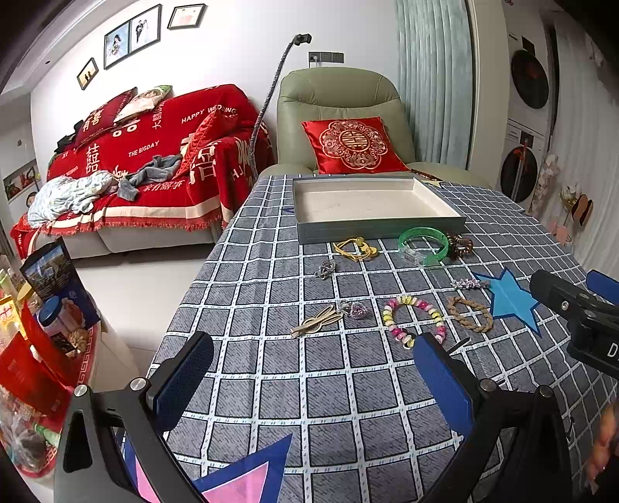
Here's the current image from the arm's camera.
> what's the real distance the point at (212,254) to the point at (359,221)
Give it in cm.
Approx. 21.9 centimetres
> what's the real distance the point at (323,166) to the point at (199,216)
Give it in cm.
Approx. 57.5 centimetres
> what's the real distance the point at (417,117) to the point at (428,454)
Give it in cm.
Approx. 163.7 centimetres
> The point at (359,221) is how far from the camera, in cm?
Approx. 32.8 centimetres
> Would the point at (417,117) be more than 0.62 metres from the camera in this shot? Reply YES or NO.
YES
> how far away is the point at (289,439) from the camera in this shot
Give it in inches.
Approx. 5.7 inches
